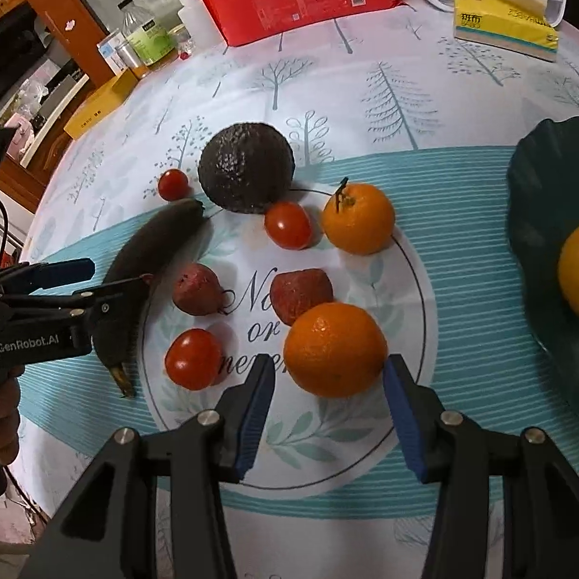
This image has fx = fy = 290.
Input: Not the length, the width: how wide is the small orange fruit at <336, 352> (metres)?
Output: It measures about 0.042m.
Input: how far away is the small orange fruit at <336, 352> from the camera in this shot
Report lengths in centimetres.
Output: It's 11.4cm away.
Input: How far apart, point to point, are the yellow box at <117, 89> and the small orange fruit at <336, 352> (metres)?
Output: Around 0.635m, point to point.
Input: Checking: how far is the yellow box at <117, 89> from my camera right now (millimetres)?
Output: 365mm or so.
